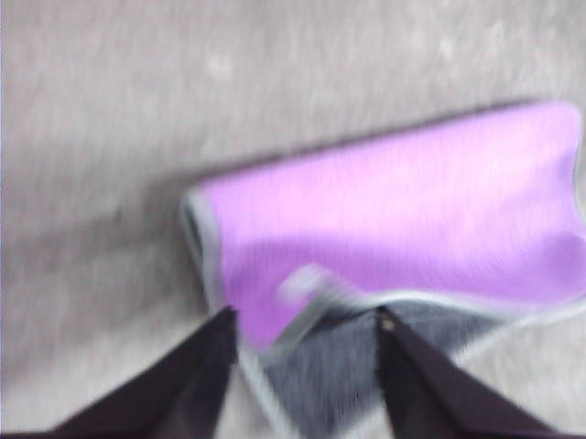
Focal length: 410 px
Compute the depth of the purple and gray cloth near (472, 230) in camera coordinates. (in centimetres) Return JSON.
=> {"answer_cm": 21.8}
